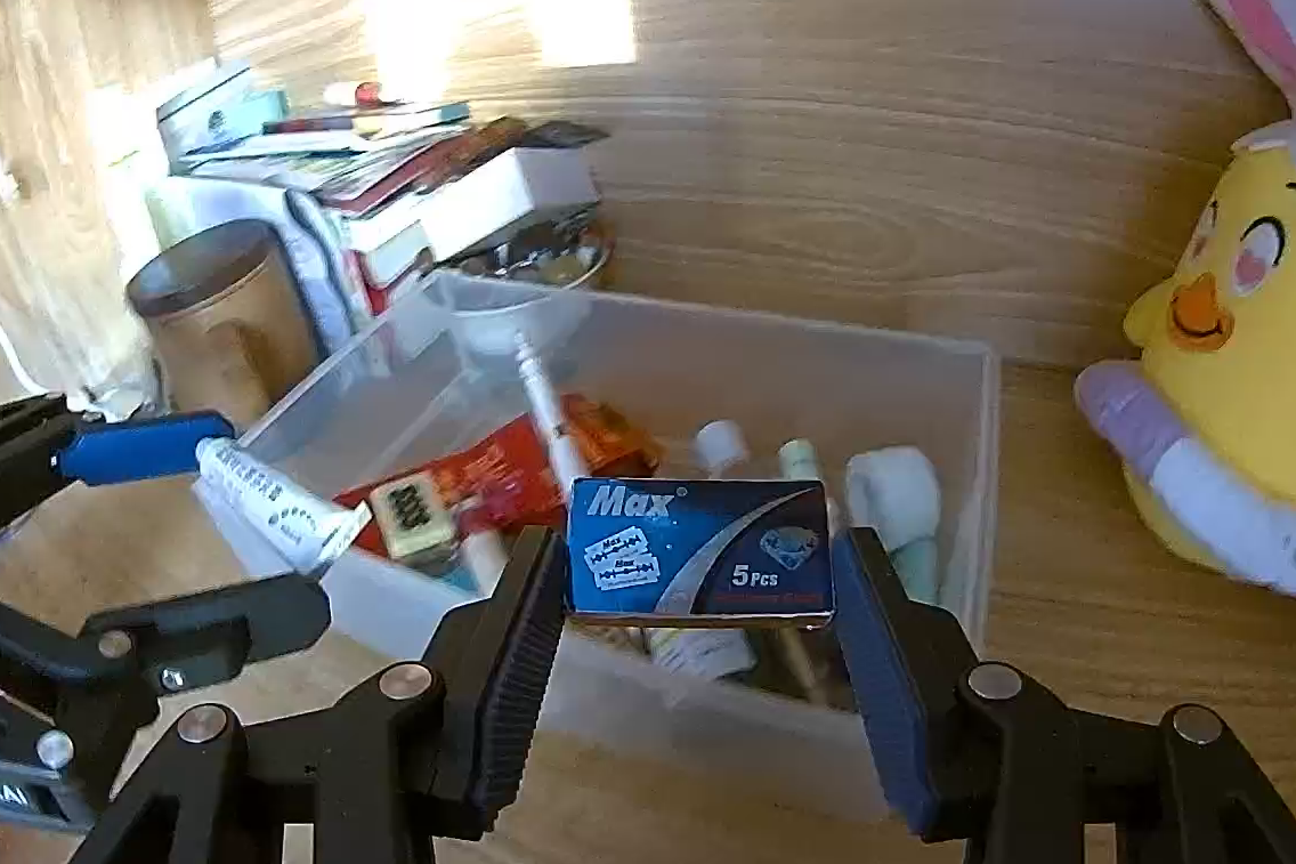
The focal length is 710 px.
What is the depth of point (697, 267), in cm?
40.2
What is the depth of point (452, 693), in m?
0.075
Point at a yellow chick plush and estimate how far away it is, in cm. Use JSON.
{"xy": [1279, 422], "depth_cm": 16.7}
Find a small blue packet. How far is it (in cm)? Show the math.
Pixel: (658, 551)
Edge pixels: (699, 481), (699, 626)
Apparent size = 626 - 481 = 145 px
Physical size ≈ 2.6 cm
Depth = focal length * physical size / apparent size = 710 * 2.6 / 145 = 12.7 cm
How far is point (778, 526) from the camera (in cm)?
12.1
